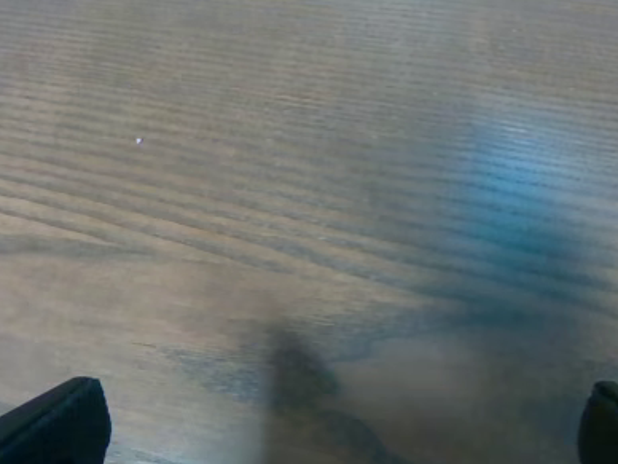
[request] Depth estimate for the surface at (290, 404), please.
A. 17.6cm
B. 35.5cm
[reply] A
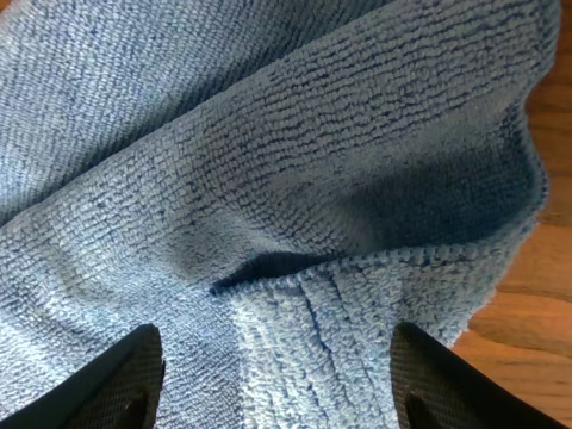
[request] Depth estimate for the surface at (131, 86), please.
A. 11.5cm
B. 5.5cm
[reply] A
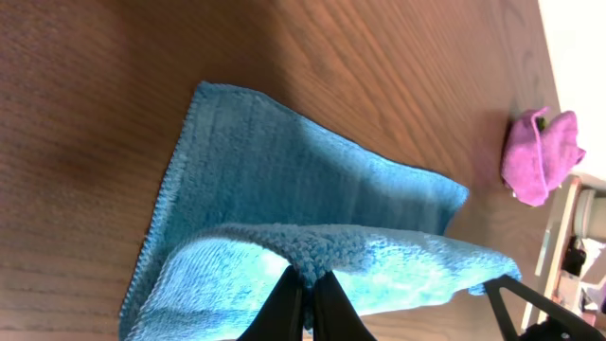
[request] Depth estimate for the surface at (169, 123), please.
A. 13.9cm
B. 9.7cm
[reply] A
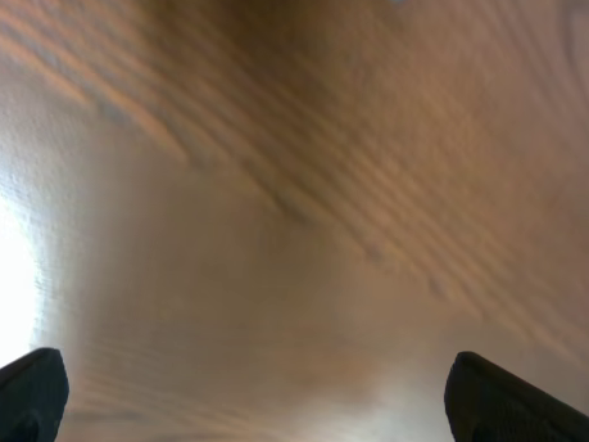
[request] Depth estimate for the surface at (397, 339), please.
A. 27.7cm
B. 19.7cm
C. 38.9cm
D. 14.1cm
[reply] C
